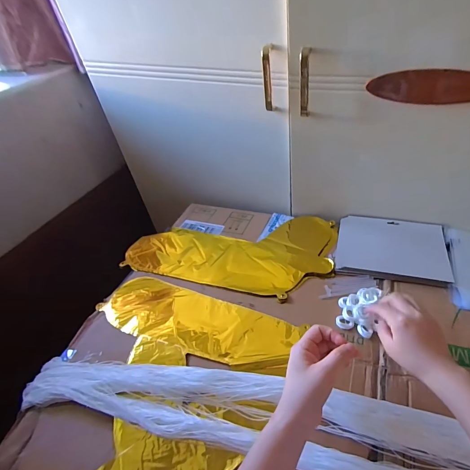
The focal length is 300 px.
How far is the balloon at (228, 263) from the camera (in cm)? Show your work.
Edge pixels: (121, 266), (335, 247)
Physical span ≈ 44.6 cm
Span in pixels = √((335 − 121)² + (266 − 247)²) = 215 px
Depth = focal length × physical span ÷ span in pixels = 300 × 44.6 ÷ 215 = 62.2 cm
